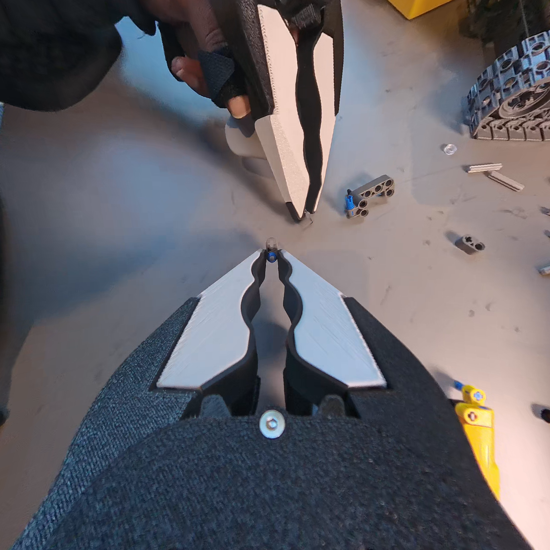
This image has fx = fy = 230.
The blue pin at column 270, row 256 and the surface at column 210, row 324: which of them is farther from the lens?
The blue pin at column 270, row 256, by depth.
What's the camera's distance to the surface at column 502, row 58 in inches?
Close to 6.3 inches.
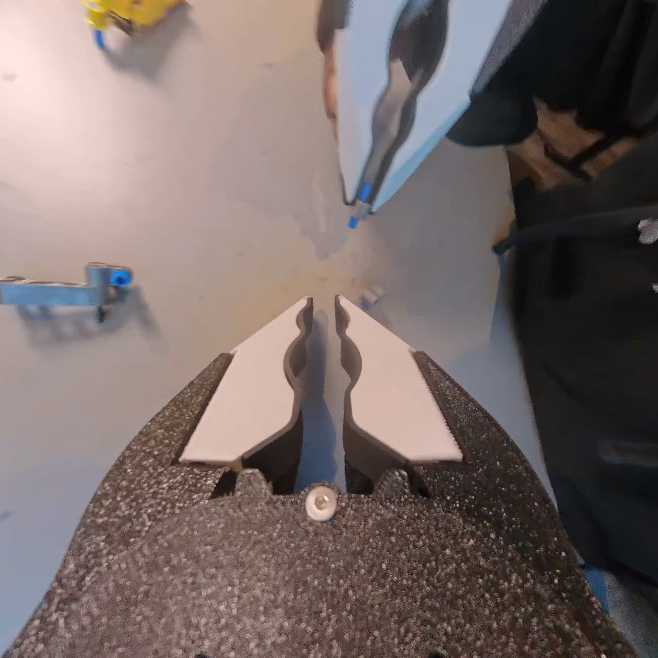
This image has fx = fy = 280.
The blue pin at column 372, row 296 and the surface at column 229, row 484: which of them is farther from the lens?
The blue pin at column 372, row 296, by depth.
What's the camera's distance to the surface at column 98, row 169 in inches?
Close to 5.2 inches.
